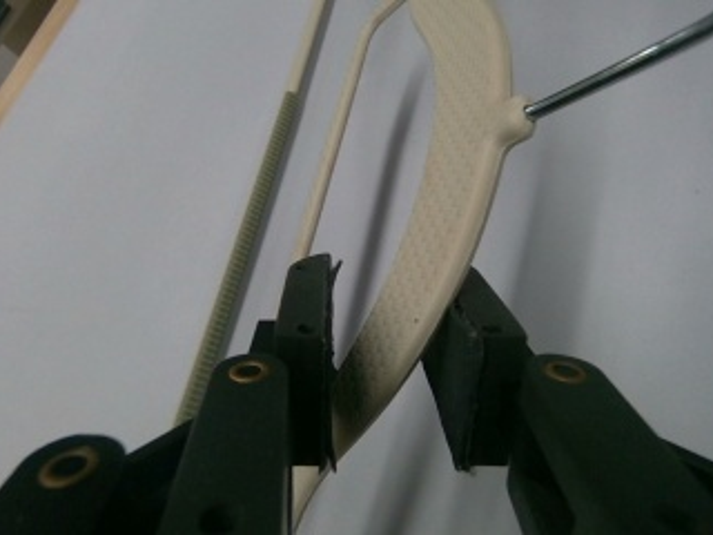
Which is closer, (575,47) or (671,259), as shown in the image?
(671,259)

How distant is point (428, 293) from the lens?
0.267 ft

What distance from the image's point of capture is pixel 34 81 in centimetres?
31.6

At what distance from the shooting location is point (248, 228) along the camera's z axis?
188mm

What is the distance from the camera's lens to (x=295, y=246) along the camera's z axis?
0.173 meters

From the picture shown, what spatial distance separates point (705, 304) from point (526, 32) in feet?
0.361

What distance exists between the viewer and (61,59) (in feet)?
1.028

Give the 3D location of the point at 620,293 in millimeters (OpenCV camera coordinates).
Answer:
(69, 7, 130)

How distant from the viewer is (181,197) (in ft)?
0.692

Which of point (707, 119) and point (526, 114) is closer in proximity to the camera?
point (526, 114)

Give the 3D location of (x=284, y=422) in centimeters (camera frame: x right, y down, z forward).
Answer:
(-0.9, 2.0, 6.1)

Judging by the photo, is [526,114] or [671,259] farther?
[671,259]

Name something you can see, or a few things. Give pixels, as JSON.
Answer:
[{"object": "metal hook", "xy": [633, 56]}]

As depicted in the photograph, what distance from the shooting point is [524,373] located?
0.073 m

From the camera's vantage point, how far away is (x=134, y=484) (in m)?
0.061

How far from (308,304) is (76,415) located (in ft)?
0.493

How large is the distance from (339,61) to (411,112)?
0.161ft

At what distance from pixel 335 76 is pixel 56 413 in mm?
181
